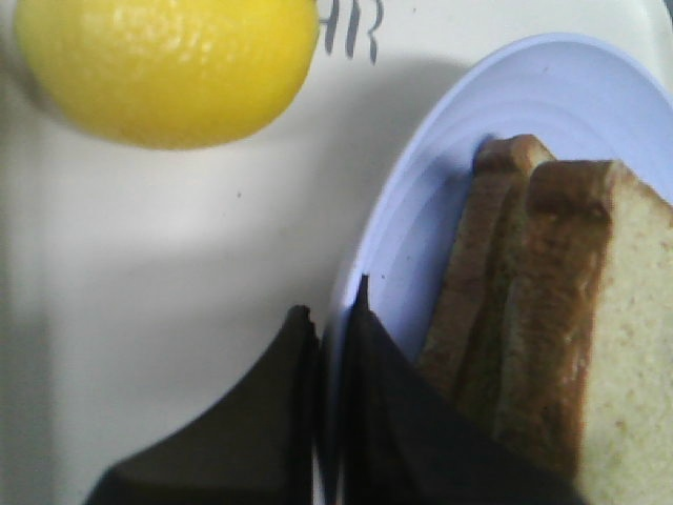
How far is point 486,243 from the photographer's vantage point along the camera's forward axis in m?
0.167

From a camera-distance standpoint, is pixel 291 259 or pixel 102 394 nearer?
pixel 102 394

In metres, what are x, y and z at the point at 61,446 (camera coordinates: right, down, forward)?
(-0.076, 0.060, 0.143)

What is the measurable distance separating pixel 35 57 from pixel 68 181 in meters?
0.038

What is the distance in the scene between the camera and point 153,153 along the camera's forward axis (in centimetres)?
17.1

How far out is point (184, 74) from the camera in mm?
130

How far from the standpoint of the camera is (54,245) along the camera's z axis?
0.494ft

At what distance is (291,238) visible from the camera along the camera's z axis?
193 mm

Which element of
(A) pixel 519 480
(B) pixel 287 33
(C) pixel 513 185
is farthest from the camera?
(C) pixel 513 185

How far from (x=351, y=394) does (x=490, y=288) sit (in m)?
0.077

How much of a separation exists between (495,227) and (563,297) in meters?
0.038

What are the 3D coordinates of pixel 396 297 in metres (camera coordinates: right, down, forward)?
(0.019, 0.022, 0.167)

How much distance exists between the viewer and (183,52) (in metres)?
0.127

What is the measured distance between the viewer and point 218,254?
0.580 feet

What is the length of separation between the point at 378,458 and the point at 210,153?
13.7cm

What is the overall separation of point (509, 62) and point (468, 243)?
0.060 m

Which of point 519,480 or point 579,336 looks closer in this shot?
point 519,480

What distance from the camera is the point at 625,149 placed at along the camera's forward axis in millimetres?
219

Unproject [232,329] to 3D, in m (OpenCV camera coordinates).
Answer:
(-0.035, 0.034, 0.175)

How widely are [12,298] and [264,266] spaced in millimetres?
76

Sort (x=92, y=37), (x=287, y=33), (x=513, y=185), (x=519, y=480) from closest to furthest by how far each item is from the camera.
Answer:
(x=519, y=480) → (x=92, y=37) → (x=287, y=33) → (x=513, y=185)

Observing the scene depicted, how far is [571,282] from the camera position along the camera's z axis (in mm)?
136

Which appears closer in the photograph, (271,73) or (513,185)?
(271,73)
